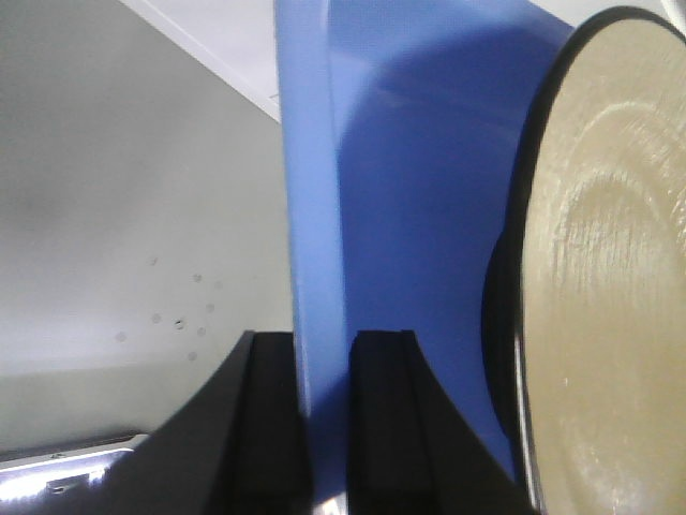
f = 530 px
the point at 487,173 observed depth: 213 mm
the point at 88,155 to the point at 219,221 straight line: 327 mm
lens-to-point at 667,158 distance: 210 mm
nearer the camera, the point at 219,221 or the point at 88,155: The point at 88,155
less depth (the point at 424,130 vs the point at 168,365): The point at 424,130
